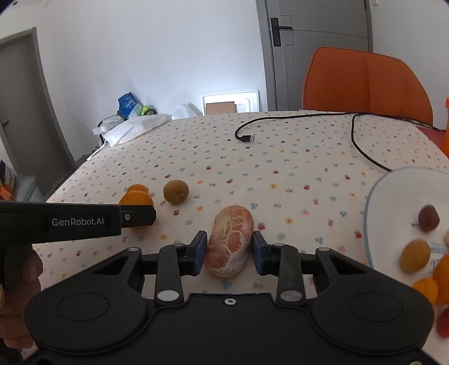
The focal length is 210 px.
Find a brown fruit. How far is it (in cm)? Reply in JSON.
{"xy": [176, 189], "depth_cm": 22.0}
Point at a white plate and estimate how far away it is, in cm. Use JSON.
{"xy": [396, 199], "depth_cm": 14.8}
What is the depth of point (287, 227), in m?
0.18
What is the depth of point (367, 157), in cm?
23.7
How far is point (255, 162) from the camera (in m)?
0.28
